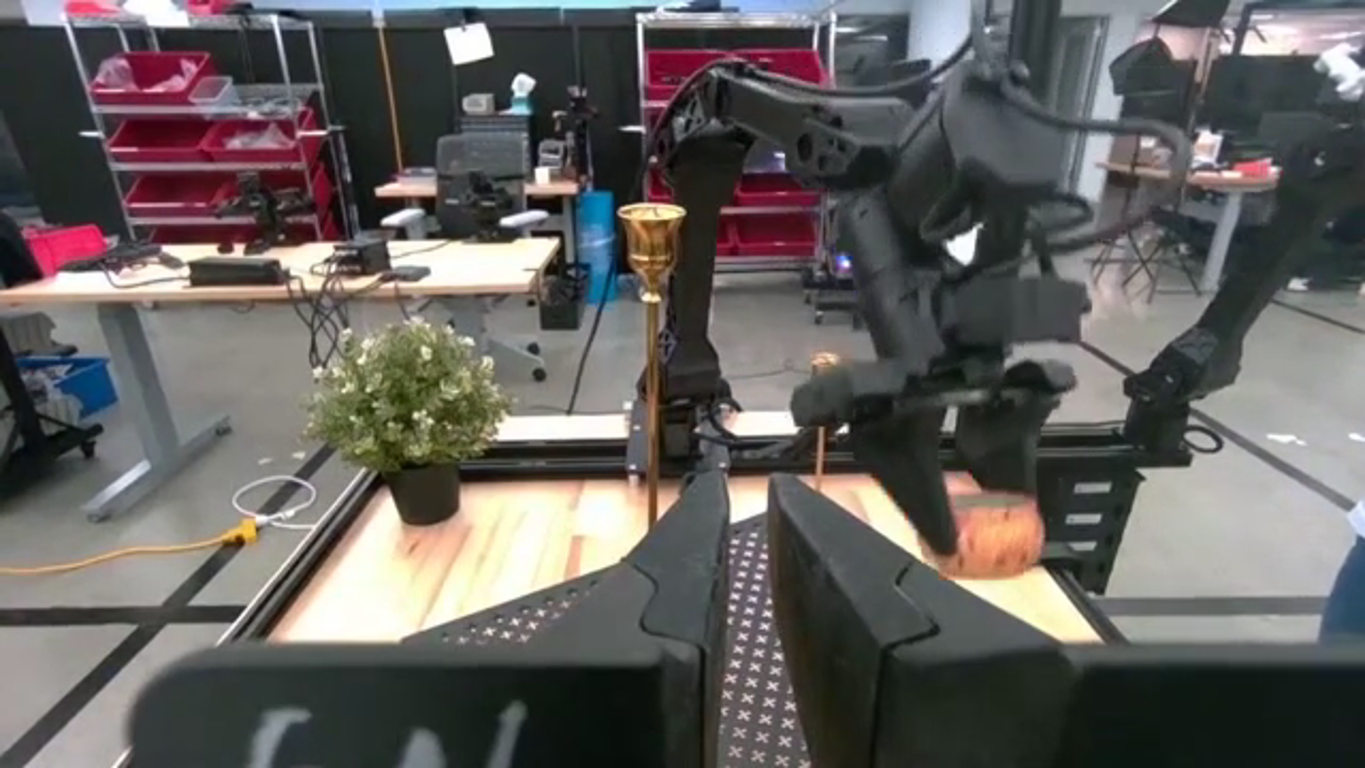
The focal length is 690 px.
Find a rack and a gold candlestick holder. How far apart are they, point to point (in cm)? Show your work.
Rack: pixel (310, 167), depth ≈ 401.6 cm
Gold candlestick holder: pixel (651, 220), depth ≈ 32.6 cm
Gap across the image ≈ 251.9 cm
Depth gap = 401.6 - 32.6 = 369.0 cm
Total distance = sqrt(gap across the image^2 + depth gap^2) = sqrt(251.9^2 + 369.0^2) = 446.8 cm
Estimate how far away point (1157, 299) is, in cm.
443.2
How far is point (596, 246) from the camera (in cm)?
404.3
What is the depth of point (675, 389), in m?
0.77
